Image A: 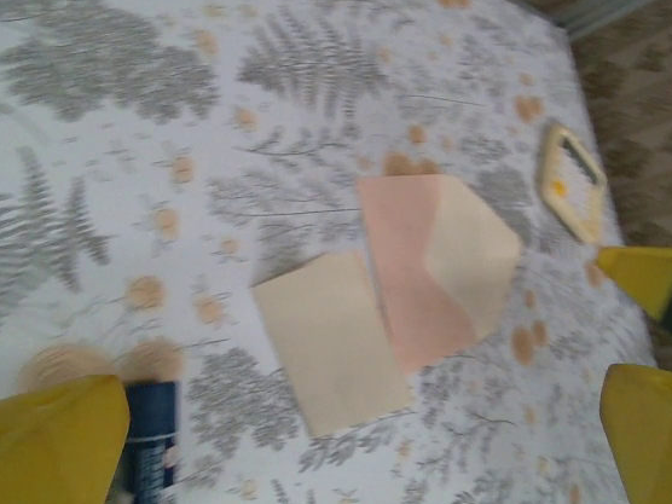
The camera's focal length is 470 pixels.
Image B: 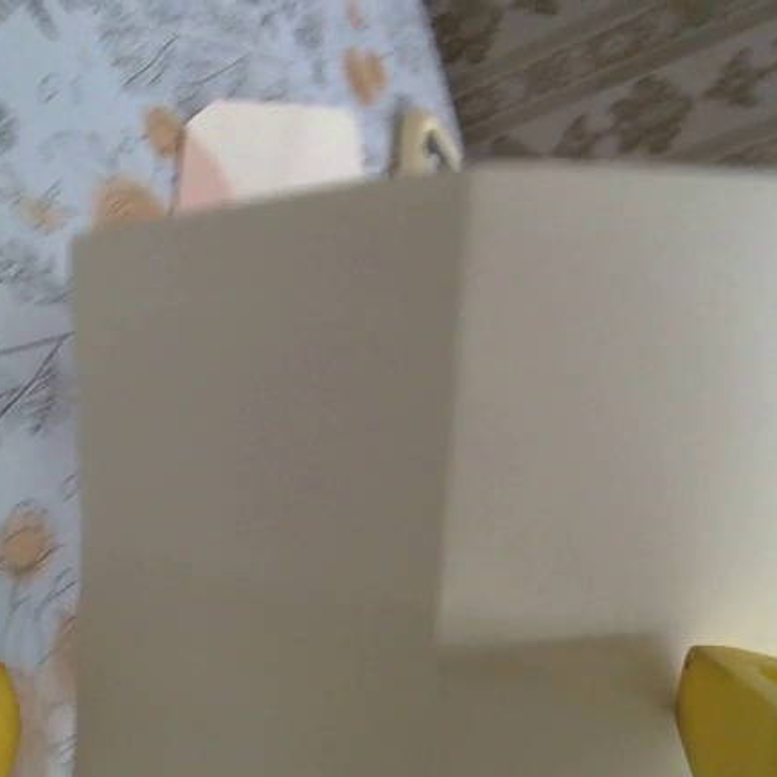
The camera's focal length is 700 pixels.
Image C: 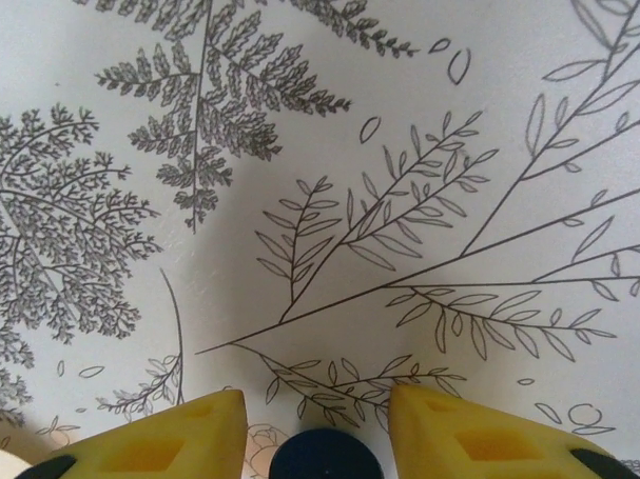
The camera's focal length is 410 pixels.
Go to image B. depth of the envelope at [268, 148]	33.9 cm.
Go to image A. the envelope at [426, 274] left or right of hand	Right.
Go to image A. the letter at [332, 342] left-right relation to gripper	Left.
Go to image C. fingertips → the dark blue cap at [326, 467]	1.2 cm.
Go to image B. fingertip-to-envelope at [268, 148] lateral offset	3.2 cm left.
